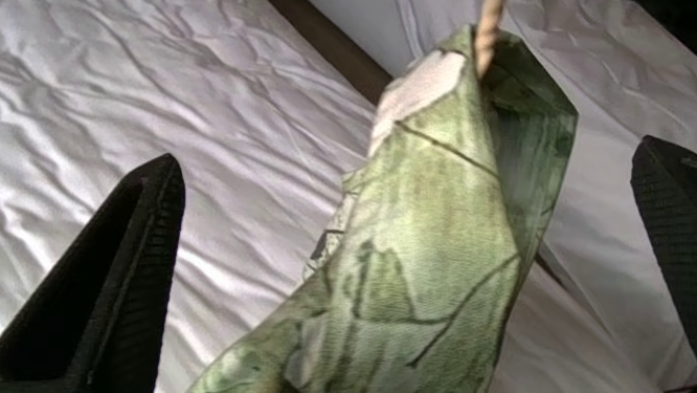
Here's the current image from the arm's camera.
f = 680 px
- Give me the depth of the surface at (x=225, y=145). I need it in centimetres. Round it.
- 76 centimetres.
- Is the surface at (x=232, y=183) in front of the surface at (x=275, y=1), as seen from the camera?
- Yes.
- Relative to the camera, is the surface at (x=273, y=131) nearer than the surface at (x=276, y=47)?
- Yes.
